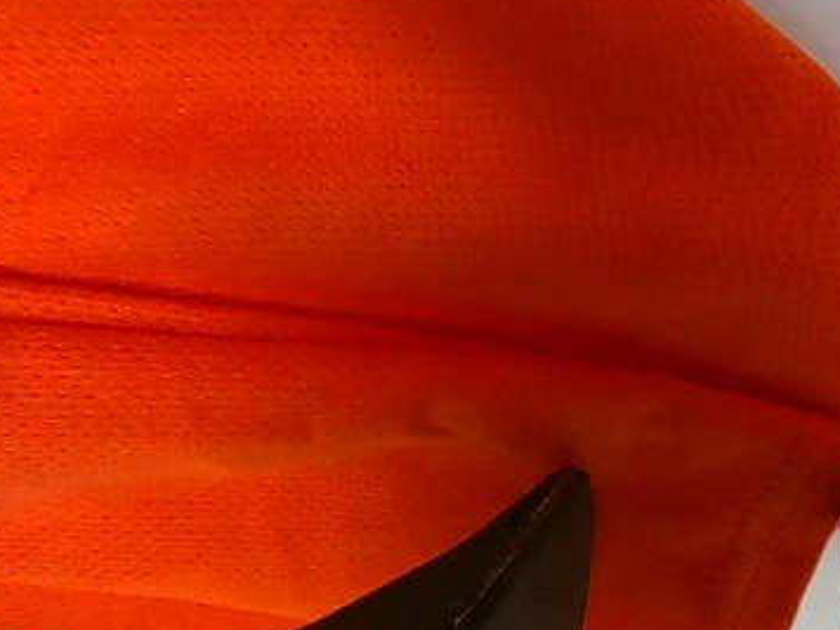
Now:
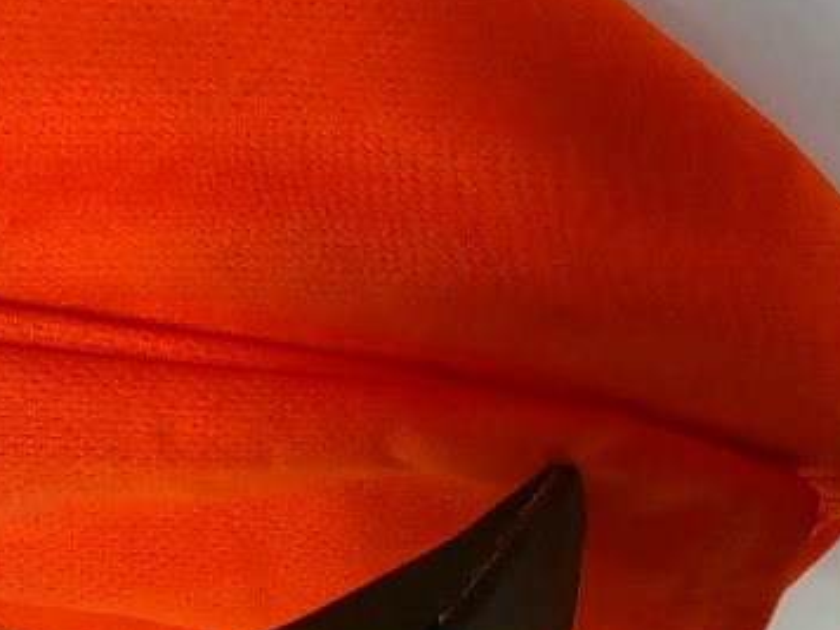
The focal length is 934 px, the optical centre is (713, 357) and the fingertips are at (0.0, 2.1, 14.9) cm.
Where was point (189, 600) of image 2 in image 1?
[229, 577]
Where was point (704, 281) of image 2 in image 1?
[740, 227]
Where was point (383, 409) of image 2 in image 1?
[425, 375]
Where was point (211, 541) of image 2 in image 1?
[249, 516]
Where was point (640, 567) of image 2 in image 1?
[691, 522]
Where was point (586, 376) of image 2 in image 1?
[632, 328]
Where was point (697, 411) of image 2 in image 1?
[745, 360]
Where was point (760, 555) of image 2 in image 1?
[804, 509]
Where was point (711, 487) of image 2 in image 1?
[752, 442]
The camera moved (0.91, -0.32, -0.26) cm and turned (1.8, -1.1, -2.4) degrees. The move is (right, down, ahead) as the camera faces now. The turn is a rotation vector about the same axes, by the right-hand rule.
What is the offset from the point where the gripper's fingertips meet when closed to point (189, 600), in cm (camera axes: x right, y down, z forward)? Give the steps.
In image 1: (229, 577)
Lens distortion: small
With the camera's turn undone = (229, 577) rotated by (-1.8, 1.1, 2.4) degrees = (239, 586)
Disparity in x = 239 − 189 = 50 px
Pixels from centre = 239 − 713 = -474 px
Depth = (focal length × move right − pixels from centre × move ahead) ÷ disparity = (934 × 0.91 − (-474) × (-0.26)) ÷ 50 = (849.94 − 123.24) ÷ 50 = 726.7 ÷ 50 = 14.5 cm
Right of the camera = (x − centre x) × depth ÷ focal length = (189 − 713) × 14.5 ÷ 934 = -8.1 cm
Down from the camera = (y − centre y) × depth ÷ focal length = (600 − 357) × 14.5 ÷ 934 = 3.8 cm
From the fingertips = (right, down, depth) − fingertips = (-8.1, 3.8, 14.5) − (0.0, 2.1, 14.9) = (-8.1, 1.7, -0.4) cm
Between the fingers? no
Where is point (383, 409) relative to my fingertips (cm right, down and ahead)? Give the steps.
In image 1: (425, 375)
Lens distortion: small
With the camera's turn undone = (425, 375) rotated by (-1.8, 1.1, 2.4) degrees = (443, 393)
Disparity in x = 443 − 383 = 60 px
Pixels from centre = 443 − 713 = -270 px
Depth = (focal length × move right − pixels from centre × move ahead) ÷ disparity = (934 × 0.91 − (-270) × (-0.26)) ÷ 60 = (849.94 − 70.2) ÷ 60 = 779.74 ÷ 60 = 13.0 cm
Right of the camera = (x − centre x) × depth ÷ focal length = (383 − 713) × 13.0 ÷ 934 = -4.6 cm
Down from the camera = (y − centre y) × depth ÷ focal length = (409 − 357) × 13.0 ÷ 934 = 0.7 cm
From the fingertips = (right, down, depth) − fingertips = (-4.6, 0.7, 13.0) − (0.0, 2.1, 14.9) = (-4.6, -1.4, -1.9) cm
Between the fingers? no
